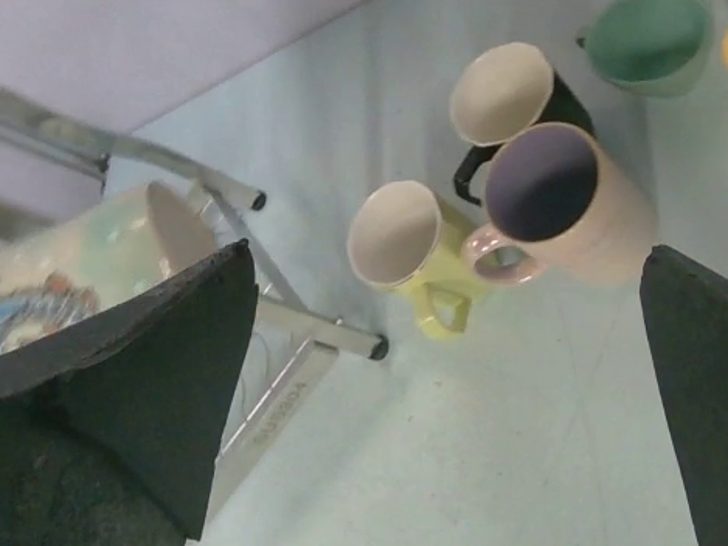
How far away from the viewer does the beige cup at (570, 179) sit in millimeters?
464mm.
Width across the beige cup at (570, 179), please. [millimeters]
114mm.
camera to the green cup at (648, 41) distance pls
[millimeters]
536mm.
